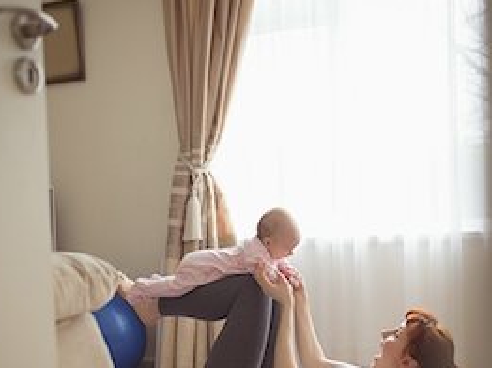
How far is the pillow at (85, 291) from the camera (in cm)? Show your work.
Edge pixels: (57, 251), (58, 323)
True size ≈ 11.0 cm
Size in pixels = sqrt((58 - 57)^2 + (323 - 251)^2) = 72 px
Focal length ≈ 700 px
Depth = focal length * true size / size in pixels = 700 * 11.0 / 72 = 106.9 cm
